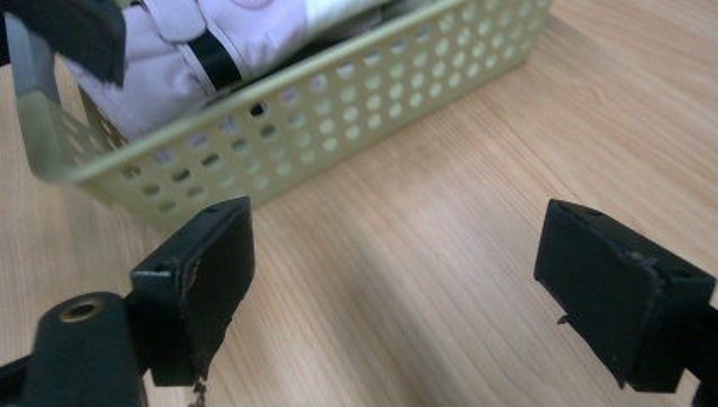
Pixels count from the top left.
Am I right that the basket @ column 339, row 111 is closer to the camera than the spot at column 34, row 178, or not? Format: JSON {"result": true}
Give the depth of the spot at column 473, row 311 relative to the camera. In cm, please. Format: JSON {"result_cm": 17.9}
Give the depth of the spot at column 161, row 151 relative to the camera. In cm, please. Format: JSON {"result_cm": 14.9}
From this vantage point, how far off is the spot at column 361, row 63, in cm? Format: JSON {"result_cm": 17.2}
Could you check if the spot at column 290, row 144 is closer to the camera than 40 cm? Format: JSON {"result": true}
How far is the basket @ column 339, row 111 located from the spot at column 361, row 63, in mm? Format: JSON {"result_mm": 28}
